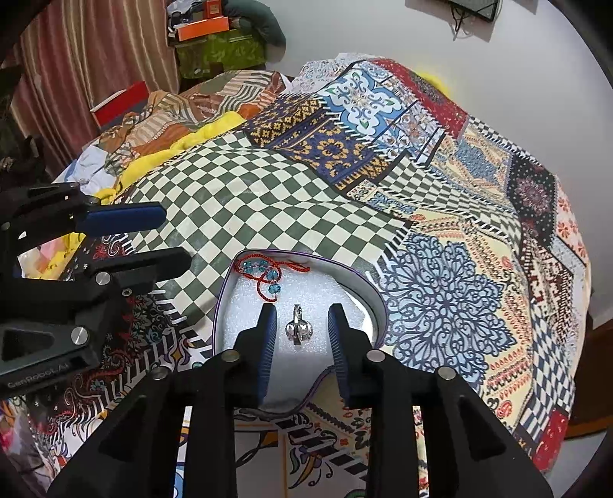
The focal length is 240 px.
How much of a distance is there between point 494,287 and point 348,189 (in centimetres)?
18.1

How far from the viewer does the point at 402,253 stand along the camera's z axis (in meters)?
0.169

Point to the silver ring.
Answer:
(298, 328)

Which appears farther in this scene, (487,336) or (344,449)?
(487,336)

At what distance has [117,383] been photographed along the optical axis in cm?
11.6

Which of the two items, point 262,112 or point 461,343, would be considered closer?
point 461,343

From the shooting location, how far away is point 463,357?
12.3 centimetres

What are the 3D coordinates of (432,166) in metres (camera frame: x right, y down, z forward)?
(0.206, -0.133, 0.305)

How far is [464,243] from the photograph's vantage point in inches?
7.20

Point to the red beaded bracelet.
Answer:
[266, 274]

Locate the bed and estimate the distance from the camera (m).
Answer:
(238, 199), 0.202 m

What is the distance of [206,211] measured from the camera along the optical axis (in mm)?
194

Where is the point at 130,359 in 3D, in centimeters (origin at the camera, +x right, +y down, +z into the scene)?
(-12.5, 7.9, 13.0)

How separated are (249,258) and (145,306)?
0.314 ft

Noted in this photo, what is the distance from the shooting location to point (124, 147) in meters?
0.503

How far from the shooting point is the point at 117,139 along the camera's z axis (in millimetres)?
520

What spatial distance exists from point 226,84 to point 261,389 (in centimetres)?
100.6

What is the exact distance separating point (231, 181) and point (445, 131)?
42.6cm

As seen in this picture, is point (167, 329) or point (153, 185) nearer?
point (167, 329)

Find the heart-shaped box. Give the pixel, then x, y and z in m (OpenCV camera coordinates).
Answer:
(368,295), at (0.040, 0.025, 0.132)

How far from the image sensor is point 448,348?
13.1 cm
